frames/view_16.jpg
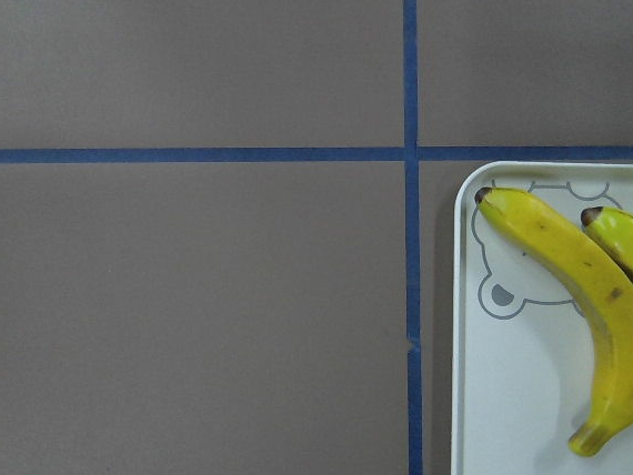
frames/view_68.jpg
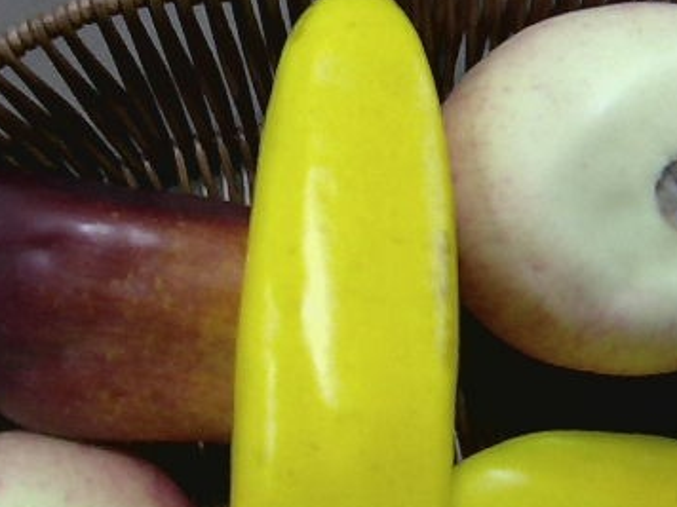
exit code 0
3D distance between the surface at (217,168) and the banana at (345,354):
10 cm
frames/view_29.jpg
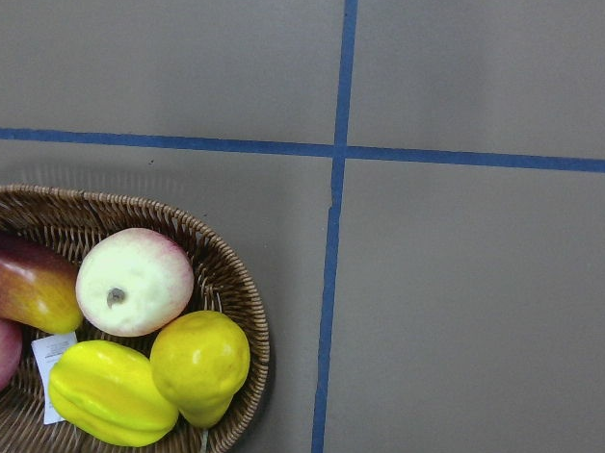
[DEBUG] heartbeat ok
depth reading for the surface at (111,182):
38 cm
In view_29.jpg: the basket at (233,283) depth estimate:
35 cm
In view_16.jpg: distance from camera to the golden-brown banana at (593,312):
35 cm
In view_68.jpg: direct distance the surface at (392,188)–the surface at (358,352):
3 cm
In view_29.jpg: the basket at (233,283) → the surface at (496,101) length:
25 cm
